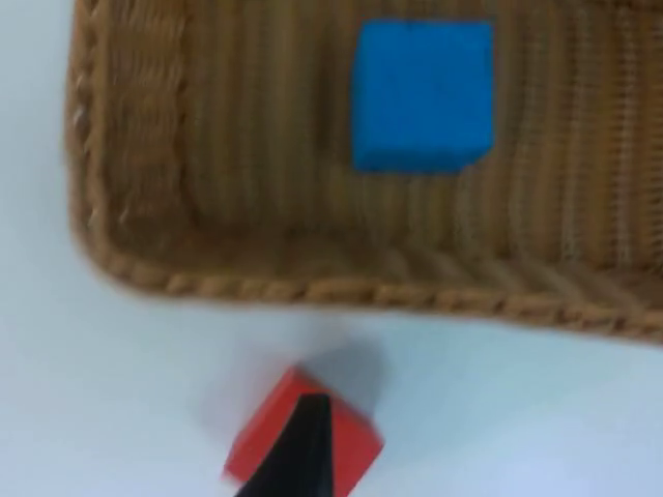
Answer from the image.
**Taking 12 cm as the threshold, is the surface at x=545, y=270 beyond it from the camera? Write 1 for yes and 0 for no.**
1

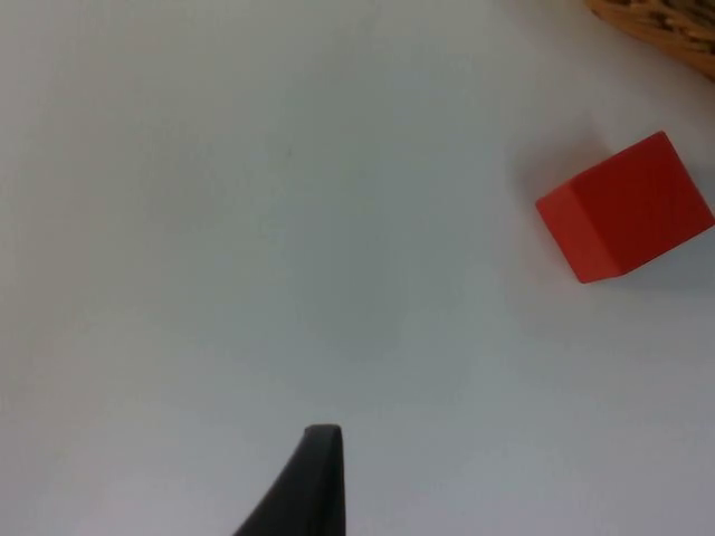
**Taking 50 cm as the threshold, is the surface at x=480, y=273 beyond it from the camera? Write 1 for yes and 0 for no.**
0

